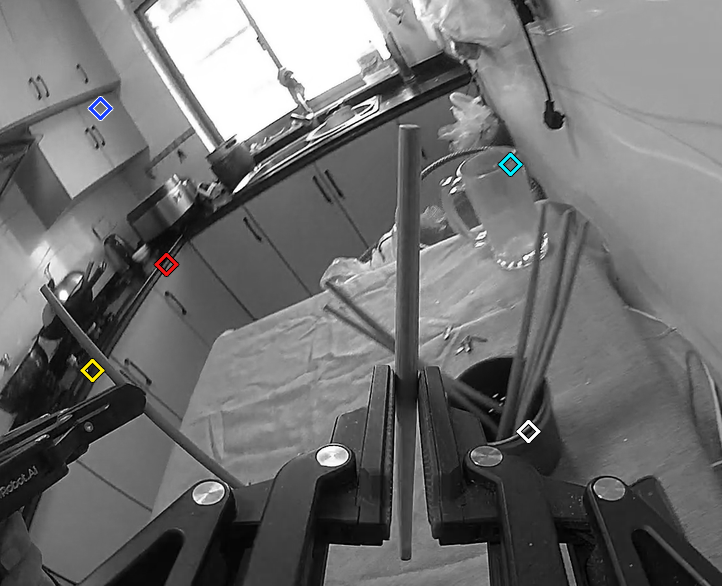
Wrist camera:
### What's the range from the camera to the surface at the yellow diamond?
Roughly 1.060m

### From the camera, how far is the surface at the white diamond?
Roughly 0.248m

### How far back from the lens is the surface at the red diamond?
Roughly 1.570m

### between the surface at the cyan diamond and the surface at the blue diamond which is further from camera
The surface at the blue diamond

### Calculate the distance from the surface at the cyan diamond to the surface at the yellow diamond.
Roughly 1.288m

